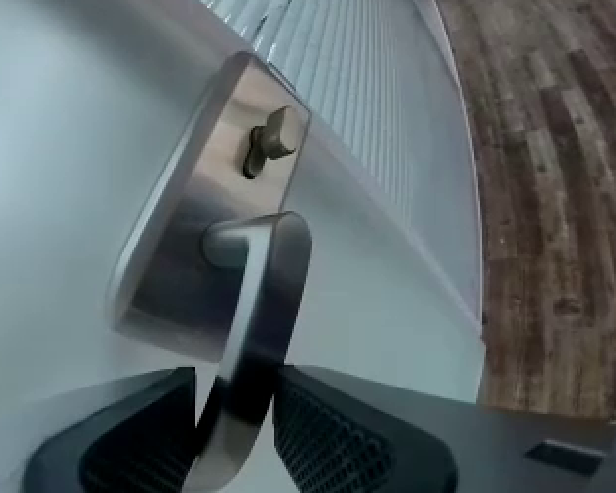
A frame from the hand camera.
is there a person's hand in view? no, there isn't
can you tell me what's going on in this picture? a dark two-fingered gripper is around a shiny metal handle on a white door, with a brown wood-look floor off to the right.
Estimate depth: pixel (14, 135). About 0.106 m from the camera.
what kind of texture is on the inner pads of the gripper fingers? a raised crisscross grid
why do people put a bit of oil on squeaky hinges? the oil cuts down the friction between the metal parts, so they move quietly.
Find the depth of pixel (64, 365). The depth is 0.125 m.
Is the door handle @ (259, 304) less than 0.051 m out from the lens? (yes/no) No
